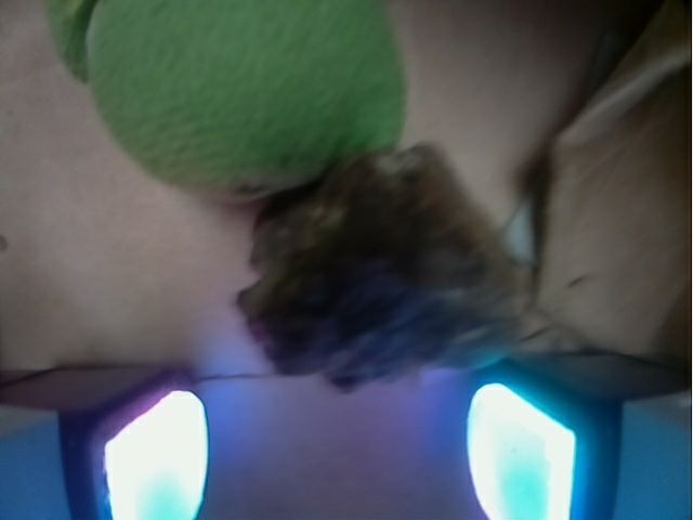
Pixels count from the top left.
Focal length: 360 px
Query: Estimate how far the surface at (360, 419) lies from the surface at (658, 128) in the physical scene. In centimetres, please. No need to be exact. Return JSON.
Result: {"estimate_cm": 8}
